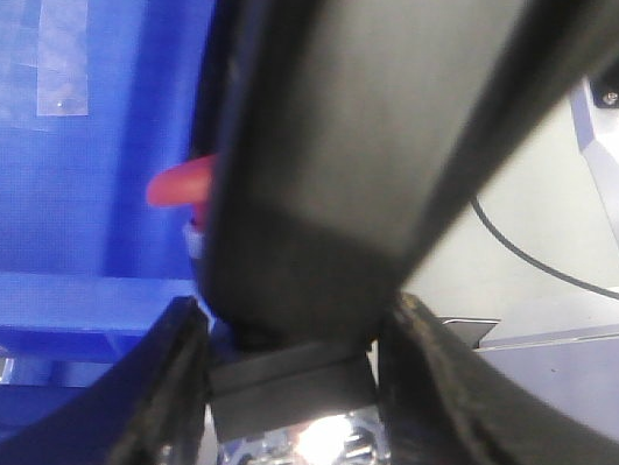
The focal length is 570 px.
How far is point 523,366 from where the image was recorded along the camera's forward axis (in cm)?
77.4

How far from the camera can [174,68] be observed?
1.354ft

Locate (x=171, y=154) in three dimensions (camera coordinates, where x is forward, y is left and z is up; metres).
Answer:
(0.385, 0.093, 0.053)

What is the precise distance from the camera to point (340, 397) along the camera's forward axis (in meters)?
0.11

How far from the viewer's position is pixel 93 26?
413 millimetres

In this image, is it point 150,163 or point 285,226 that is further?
point 150,163

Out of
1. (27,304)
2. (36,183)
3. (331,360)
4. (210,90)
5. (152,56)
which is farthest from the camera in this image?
(152,56)

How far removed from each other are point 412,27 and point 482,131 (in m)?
0.02

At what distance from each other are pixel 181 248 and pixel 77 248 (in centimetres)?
6.2

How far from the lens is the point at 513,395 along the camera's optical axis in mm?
82

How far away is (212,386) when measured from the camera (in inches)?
4.38

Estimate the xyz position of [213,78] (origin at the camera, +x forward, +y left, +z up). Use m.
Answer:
(0.134, 0.023, 0.036)

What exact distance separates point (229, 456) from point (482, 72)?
0.270 feet

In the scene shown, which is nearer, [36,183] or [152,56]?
[36,183]

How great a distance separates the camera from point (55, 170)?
36.5 centimetres

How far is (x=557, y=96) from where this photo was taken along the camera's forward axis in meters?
0.07

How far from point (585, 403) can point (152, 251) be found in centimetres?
53.7

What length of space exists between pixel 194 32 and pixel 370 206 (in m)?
0.39

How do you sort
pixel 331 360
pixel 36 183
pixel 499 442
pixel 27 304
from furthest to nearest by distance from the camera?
pixel 36 183 → pixel 27 304 → pixel 331 360 → pixel 499 442

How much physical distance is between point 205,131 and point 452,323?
3.466ft

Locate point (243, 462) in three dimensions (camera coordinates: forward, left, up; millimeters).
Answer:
(111, 13, -43)

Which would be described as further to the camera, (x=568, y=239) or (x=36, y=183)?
(x=568, y=239)

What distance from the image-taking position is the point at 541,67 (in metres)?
0.07
